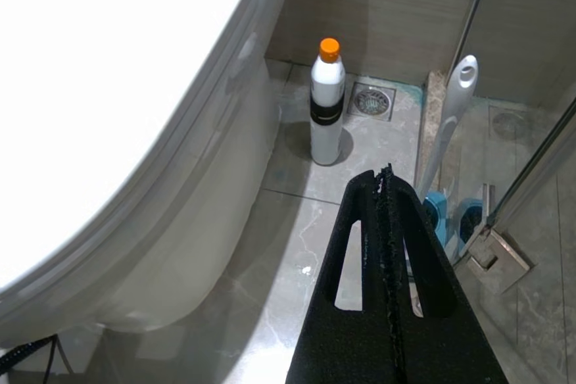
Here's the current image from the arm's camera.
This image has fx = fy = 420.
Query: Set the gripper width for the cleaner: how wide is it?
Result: 2.3 inches.
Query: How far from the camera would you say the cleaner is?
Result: 28.5 inches.
